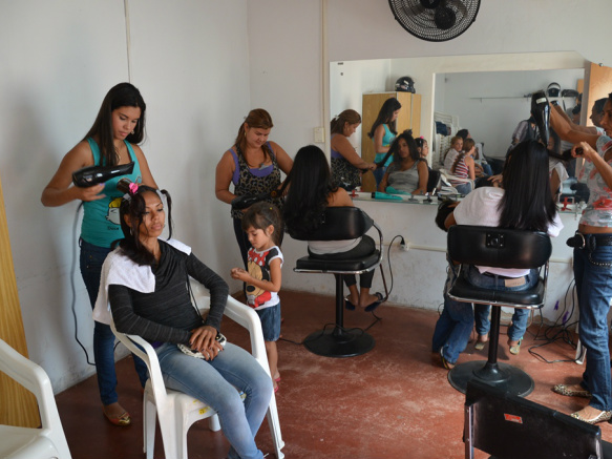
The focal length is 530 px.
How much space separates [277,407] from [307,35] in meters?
2.59

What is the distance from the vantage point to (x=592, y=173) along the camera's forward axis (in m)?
2.38

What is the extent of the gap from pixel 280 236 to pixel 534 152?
126cm

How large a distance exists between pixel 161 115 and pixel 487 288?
2162 mm

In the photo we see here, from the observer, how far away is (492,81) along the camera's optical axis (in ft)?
10.9

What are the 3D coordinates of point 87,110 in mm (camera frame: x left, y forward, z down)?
(1134, 2782, -616)

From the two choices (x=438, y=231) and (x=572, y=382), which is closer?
(x=572, y=382)

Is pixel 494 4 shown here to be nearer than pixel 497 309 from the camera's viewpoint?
No

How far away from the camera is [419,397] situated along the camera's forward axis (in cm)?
266

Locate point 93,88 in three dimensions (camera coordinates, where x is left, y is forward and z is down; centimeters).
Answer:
(111, 281, -74)

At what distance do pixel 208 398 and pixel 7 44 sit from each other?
5.83ft

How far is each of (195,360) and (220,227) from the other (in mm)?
2049

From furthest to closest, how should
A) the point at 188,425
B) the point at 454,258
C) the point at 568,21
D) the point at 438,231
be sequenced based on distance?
the point at 438,231 → the point at 568,21 → the point at 454,258 → the point at 188,425

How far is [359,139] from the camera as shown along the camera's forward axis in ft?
12.3

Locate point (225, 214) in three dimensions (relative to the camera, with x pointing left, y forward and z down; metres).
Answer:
(0.60, 4.00, -0.11)

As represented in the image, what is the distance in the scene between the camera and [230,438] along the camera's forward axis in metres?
1.92

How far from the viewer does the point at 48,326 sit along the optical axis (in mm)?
2655

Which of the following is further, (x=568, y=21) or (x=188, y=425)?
(x=568, y=21)

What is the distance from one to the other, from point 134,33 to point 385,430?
2501mm

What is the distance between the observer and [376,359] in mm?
3077

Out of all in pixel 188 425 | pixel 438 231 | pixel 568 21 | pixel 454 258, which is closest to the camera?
pixel 188 425

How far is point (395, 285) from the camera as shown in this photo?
392 cm

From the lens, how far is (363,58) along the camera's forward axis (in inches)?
145
